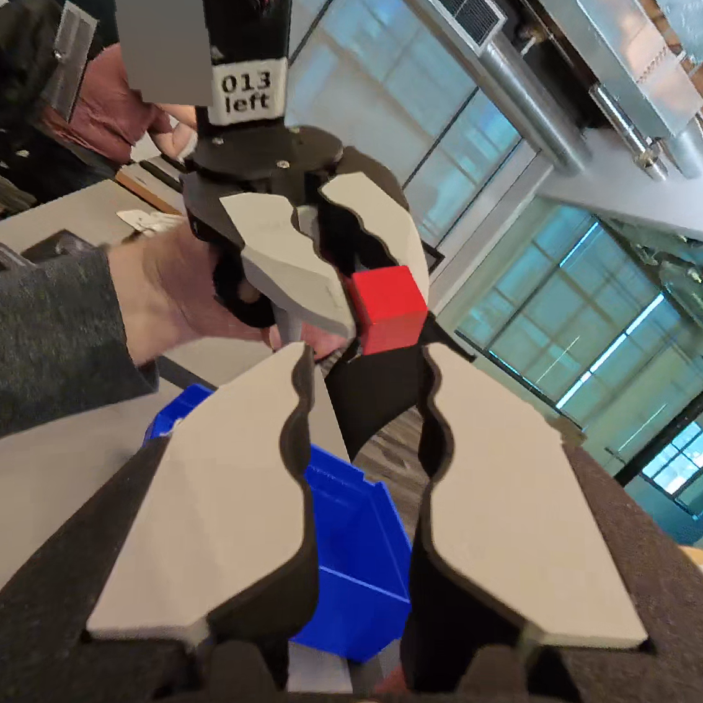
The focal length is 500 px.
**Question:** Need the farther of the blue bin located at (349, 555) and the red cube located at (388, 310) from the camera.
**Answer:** The blue bin.

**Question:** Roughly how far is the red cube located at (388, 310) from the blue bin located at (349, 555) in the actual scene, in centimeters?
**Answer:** 53.0 centimeters.

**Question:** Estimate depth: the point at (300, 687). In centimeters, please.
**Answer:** 42.3 centimeters.

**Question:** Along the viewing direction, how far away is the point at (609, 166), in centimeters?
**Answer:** 450.8 centimeters.

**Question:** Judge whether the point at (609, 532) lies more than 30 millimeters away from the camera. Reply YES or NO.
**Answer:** YES.

